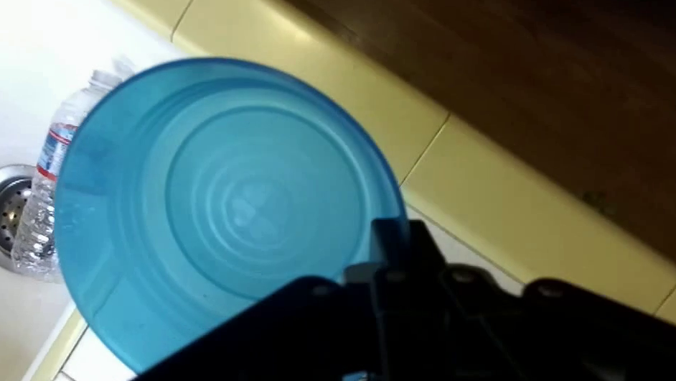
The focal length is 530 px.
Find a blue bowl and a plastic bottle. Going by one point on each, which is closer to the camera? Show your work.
Blue bowl: at (227, 185), depth ≈ 19.6 cm
Plastic bottle: at (35, 260), depth ≈ 47.1 cm
Compare the depths: 19.6 < 47.1
Answer: blue bowl
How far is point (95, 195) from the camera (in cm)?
19.5
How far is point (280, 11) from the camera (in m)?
0.292
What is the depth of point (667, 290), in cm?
28.4
